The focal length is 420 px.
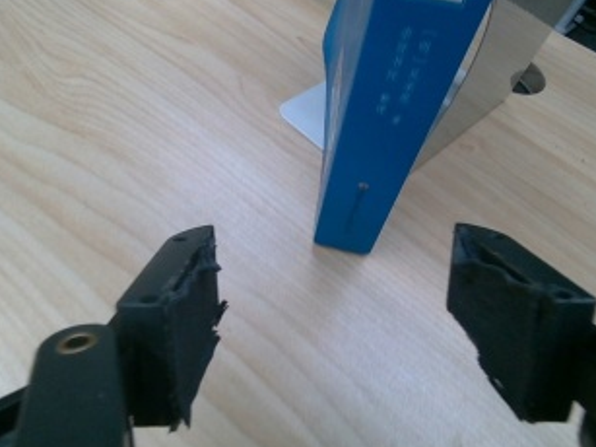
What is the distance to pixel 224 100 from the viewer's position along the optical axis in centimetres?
24.9

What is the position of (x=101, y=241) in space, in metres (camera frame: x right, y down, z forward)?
(-0.088, 0.008, 0.189)

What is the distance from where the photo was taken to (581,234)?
227 millimetres

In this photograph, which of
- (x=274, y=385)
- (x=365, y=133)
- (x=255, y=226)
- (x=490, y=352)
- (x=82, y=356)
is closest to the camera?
(x=82, y=356)

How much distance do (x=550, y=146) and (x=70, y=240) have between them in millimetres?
277

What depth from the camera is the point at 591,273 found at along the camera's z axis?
0.214 meters

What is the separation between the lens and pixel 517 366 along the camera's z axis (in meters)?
0.076

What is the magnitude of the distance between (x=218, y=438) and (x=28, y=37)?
0.845ft

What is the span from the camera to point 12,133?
21.6cm

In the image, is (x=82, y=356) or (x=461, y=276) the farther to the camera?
(x=461, y=276)

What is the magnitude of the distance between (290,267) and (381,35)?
0.360 feet

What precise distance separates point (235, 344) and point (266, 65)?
0.595 feet

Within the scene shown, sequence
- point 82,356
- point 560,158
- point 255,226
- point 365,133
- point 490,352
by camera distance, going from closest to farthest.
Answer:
point 82,356 → point 490,352 → point 365,133 → point 255,226 → point 560,158

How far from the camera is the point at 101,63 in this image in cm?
25.3

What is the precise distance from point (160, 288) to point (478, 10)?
0.342 feet

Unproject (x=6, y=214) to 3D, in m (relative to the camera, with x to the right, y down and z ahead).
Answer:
(-0.132, -0.004, 0.191)

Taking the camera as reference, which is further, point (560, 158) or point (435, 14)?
point (560, 158)

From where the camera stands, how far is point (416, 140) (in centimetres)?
14.4

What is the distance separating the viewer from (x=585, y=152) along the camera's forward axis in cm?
26.6

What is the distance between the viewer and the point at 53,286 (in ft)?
0.576

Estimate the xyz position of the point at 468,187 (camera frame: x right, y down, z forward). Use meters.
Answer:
(0.096, -0.020, 0.236)

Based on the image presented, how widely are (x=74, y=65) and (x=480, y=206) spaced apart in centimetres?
24.7

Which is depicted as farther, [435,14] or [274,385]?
[274,385]
